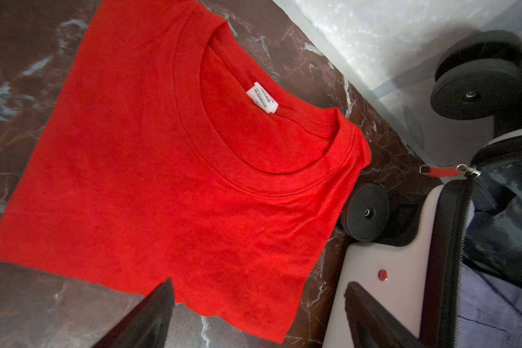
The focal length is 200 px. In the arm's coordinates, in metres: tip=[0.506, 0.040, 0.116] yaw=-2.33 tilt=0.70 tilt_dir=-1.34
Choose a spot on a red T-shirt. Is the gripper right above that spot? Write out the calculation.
Red T-shirt: pixel (188, 187)
Going straight down, the gripper lands at: (215, 253)
Error right in the picture ≈ -0.022 m
Error up in the picture ≈ 0.051 m
Picture right, in the arm's axes = (cos(yaw), sin(yaw)) = (cos(-2.33), sin(-2.33)) = (-0.688, -0.725)
Picture up, in the arm's axes = (-sin(yaw), cos(yaw)) = (0.725, -0.688)
Move = error right × picture right + error up × picture up = -0.022 × (-0.688, -0.725) + 0.051 × (0.725, -0.688) = (0.052, -0.019) m
Goal = tip + move = (0.506, 0.040) + (0.052, -0.019) = (0.558, 0.021) m
Distance to move = √(0.052² + (-0.019)²) = 0.055 m
Lined up (within 0.02 m)? 0.055 ≥ 0.02, so no
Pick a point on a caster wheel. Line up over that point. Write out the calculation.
Caster wheel: pixel (365, 210)
Going straight down, the gripper lands at: (215, 253)
Error right in the picture ≈ 0.153 m
Error up in the picture ≈ 0.031 m
Picture right, in the arm's axes = (cos(yaw), sin(yaw)) = (cos(-2.33), sin(-2.33)) = (-0.688, -0.725)
Picture up, in the arm's axes = (-sin(yaw), cos(yaw)) = (0.725, -0.688)
Move = error right × picture right + error up × picture up = 0.153 × (-0.688, -0.725) + 0.031 × (0.725, -0.688) = (-0.083, -0.132) m
Goal = tip + move = (0.506, 0.040) + (-0.083, -0.132) = (0.423, -0.092) m
Distance to move = √((-0.083)² + (-0.132)²) = 0.156 m
Lined up before moving (within 0.02 m)? 0.156 ≥ 0.02, so no
